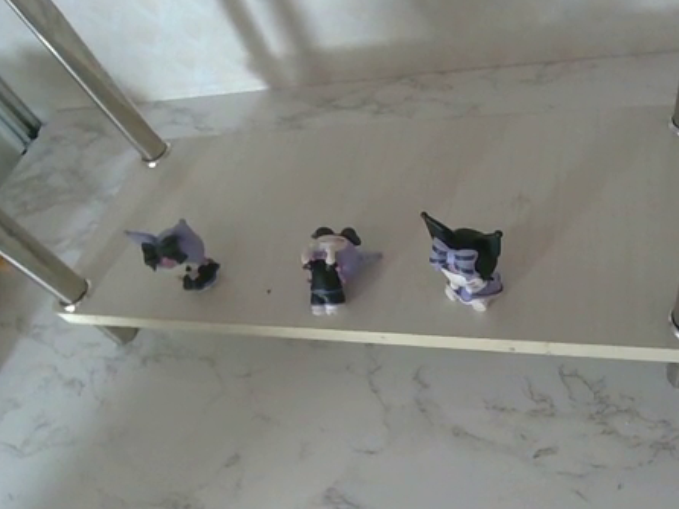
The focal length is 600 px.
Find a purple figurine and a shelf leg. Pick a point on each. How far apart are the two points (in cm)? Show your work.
Purple figurine: at (174, 249), depth ≈ 40.8 cm
Shelf leg: at (60, 31), depth ≈ 45.9 cm
Offset in the image plane ≈ 20.6 cm
Depth offset = 45.9 - 40.8 = 5.1 cm
Total distance = √(offset in the image plane² + depth offset²) = √(20.6² + 5.1²) = 21.2 cm
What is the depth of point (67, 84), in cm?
76.1
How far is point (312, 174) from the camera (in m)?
0.49
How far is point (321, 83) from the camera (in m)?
0.66
